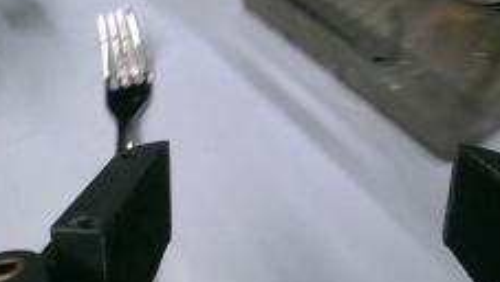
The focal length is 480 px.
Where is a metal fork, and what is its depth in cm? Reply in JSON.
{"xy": [126, 69], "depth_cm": 25.2}
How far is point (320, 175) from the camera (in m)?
0.20
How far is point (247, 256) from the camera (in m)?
0.18
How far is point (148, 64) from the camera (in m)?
0.25
